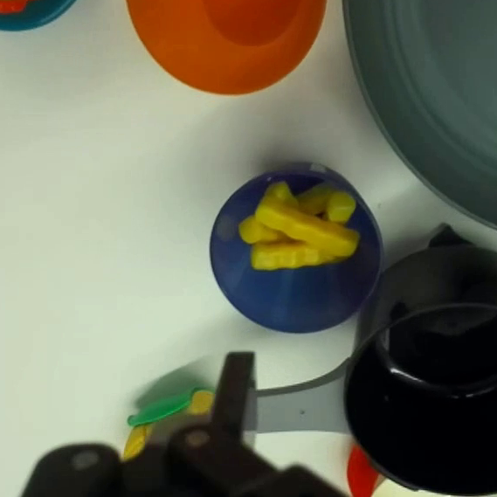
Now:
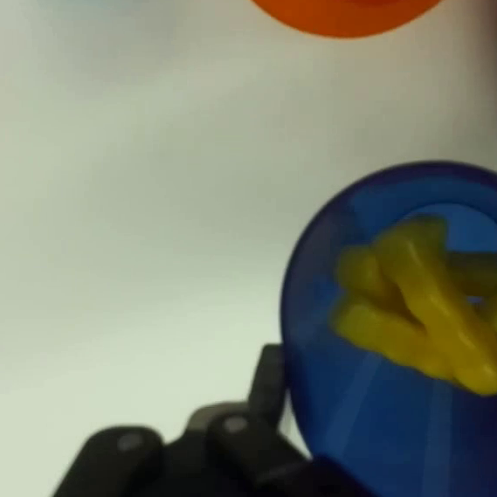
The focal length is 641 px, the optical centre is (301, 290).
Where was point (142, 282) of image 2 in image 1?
[85, 258]
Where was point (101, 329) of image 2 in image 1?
[54, 297]
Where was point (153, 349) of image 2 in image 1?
[98, 310]
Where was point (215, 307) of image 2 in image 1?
[146, 273]
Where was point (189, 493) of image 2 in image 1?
on the gripper
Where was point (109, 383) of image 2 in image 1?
[64, 339]
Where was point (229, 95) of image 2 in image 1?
[145, 110]
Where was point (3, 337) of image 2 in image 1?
out of view
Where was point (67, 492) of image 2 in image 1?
on the gripper
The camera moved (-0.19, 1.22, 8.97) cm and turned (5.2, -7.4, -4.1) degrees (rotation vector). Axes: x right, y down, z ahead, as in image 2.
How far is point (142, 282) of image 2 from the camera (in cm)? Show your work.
Match in image 1: (85, 258)
Lens distortion: small
With the camera's turn undone = (85, 258) rotated by (-5.2, 7.4, 4.1) degrees = (175, 304)
Disparity in x = 175 - 142 = 33 px
Pixels from centre = 175 - 301 = -126 px
Depth = (focal length × move right - pixels from centre × move ahead) / disparity = (641 × (-0.19) - (-126) × 8.97) / 33 = (-121.79 - (-1130.22)) / 33 = 1008.43 / 33 = 30.6 cm
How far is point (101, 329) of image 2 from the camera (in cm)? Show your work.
Match in image 1: (54, 297)
Lens distortion: small
With the camera's turn undone = (54, 297) rotated by (-5.2, 7.4, 4.1) degrees = (142, 340)
Disparity in x = 142 - 101 = 41 px
Pixels from centre = 142 - 301 = -159 px
Depth = (focal length × move right - pixels from centre × move ahead) / disparity = (641 × (-0.19) - (-159) × 8.97) / 41 = (-121.79 - (-1426.23)) / 41 = 1304.44 / 41 = 31.8 cm
